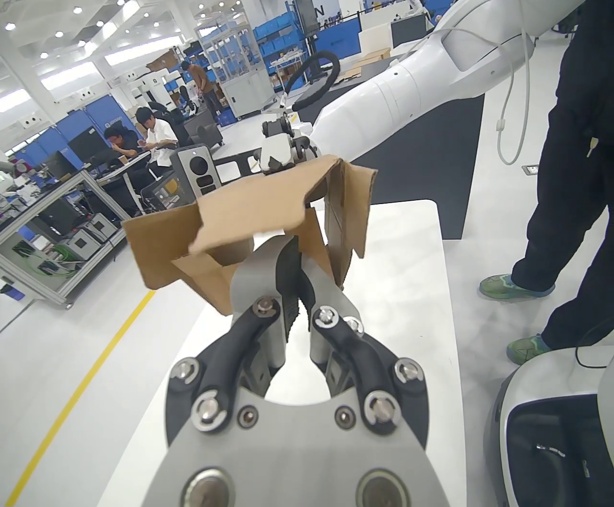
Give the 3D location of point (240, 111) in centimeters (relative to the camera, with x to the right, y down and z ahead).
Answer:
(-128.2, -314.5, 487.0)

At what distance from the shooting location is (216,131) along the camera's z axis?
4.086 meters

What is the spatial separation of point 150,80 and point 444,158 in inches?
172.24

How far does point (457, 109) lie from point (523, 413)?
40.31 inches

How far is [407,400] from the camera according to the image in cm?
6.3

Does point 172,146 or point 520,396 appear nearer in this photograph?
point 520,396

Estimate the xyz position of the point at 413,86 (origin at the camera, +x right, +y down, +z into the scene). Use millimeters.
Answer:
(151, -226, 293)

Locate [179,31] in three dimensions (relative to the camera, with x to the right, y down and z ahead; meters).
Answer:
(-2.955, -5.512, 5.197)

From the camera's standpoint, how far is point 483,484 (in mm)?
647

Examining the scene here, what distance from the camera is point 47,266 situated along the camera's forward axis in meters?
2.087

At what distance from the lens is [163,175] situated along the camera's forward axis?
2.717m

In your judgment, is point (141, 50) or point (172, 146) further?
point (141, 50)

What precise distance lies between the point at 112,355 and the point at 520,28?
7.579 ft

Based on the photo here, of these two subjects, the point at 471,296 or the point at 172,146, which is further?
the point at 172,146

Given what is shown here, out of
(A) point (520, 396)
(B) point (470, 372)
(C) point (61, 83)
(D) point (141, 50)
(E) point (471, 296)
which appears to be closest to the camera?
(A) point (520, 396)

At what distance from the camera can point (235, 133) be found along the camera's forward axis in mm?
4503

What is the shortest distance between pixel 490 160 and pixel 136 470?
2.476m

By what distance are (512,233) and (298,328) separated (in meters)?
1.421

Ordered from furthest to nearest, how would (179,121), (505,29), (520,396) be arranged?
(179,121) → (520,396) → (505,29)

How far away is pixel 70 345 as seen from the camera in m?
1.791

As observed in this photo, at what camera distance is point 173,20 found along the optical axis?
16.662 feet

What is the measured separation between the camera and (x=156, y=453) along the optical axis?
1.352ft

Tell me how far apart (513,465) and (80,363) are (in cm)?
247.5
